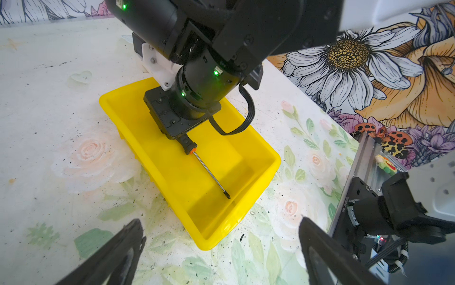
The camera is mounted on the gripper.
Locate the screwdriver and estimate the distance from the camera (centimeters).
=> (209, 173), 29 cm
